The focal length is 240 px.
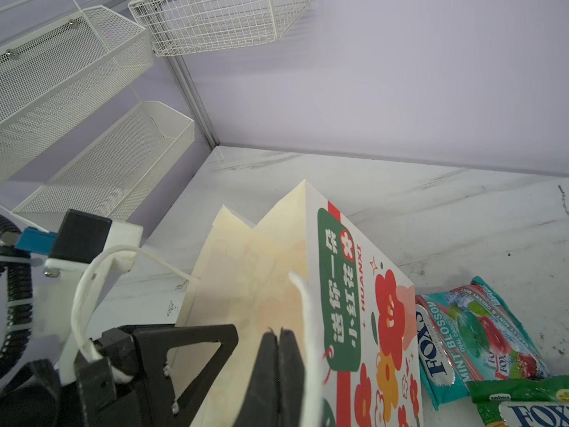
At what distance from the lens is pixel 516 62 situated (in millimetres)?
400

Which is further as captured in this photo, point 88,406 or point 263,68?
point 263,68

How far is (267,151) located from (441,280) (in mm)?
516

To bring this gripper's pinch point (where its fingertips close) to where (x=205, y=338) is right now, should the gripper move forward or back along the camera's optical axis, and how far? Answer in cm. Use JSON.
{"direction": "forward", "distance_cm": 8.0}

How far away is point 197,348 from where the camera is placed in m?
0.19

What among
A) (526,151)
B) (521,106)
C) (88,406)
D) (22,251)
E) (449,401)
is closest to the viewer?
(88,406)

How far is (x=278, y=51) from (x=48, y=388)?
23.48 inches

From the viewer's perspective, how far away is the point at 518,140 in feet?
1.58

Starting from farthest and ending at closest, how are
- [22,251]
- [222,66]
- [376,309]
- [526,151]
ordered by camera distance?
[222,66] > [526,151] > [376,309] > [22,251]

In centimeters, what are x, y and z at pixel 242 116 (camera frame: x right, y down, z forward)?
(-12.6, -26.9, 70.0)

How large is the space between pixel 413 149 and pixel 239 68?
1.530ft

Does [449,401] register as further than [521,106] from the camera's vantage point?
No

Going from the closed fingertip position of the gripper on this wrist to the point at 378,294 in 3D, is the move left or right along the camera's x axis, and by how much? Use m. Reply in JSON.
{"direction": "right", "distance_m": 0.087}

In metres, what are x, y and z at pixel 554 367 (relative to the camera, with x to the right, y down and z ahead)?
(0.351, 0.187, 0.330)

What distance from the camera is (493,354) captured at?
0.32m

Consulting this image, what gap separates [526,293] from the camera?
0.38 meters

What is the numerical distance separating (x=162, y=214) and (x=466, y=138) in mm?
758

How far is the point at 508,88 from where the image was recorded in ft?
1.41

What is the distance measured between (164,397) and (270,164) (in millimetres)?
583

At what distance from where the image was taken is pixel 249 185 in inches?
25.20

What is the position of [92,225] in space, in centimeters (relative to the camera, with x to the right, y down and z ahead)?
(-12.4, 0.7, 15.1)

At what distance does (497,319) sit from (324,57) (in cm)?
51.3

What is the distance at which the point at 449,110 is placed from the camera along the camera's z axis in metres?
0.49

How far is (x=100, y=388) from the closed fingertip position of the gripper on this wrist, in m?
0.09

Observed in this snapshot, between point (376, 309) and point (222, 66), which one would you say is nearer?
point (376, 309)

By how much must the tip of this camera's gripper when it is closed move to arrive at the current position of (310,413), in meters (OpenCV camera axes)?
(0.011, -0.002, -0.036)

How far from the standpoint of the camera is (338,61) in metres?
0.50
